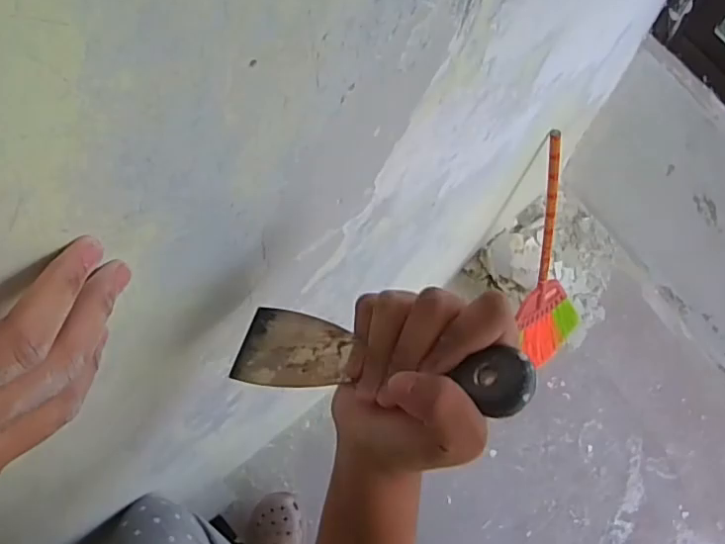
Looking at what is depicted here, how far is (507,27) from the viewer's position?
0.37 meters

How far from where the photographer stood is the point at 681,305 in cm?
144.5

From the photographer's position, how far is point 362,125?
0.32 meters

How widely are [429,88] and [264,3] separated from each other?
18.7cm

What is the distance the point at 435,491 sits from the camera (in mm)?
1204

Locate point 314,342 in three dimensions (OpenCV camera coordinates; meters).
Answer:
(-0.028, 0.041, 0.355)

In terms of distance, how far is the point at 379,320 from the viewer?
30.3 centimetres

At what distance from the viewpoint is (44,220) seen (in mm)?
176

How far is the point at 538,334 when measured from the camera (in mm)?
1277

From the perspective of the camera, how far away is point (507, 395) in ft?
0.89

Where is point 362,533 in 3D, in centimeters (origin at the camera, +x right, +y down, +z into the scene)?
(0.5, 14.5, 31.9)

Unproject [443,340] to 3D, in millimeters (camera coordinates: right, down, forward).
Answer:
(39, 32, 286)

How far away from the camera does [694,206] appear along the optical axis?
125.6 centimetres
